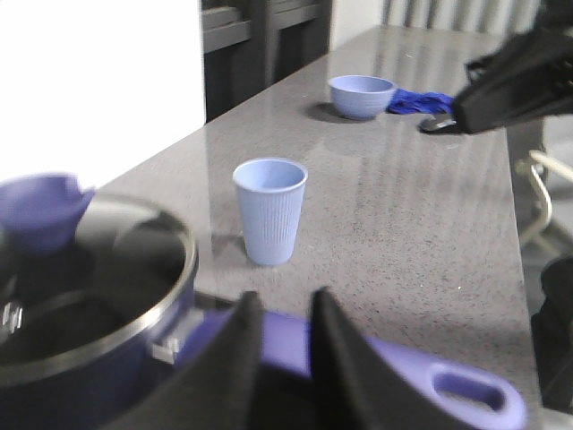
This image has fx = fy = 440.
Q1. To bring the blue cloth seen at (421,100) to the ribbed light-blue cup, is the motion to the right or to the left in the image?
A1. Left.

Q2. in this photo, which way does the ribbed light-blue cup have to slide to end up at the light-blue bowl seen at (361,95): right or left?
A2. Right.

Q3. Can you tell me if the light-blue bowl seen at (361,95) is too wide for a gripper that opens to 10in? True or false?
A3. False.

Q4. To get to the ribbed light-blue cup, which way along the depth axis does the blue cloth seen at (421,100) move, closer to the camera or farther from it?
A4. Closer.

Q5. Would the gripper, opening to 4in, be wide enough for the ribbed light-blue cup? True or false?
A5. True.

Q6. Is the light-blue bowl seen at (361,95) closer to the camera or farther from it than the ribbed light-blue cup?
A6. Farther.

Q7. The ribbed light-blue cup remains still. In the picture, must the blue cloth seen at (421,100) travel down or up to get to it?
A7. Down.

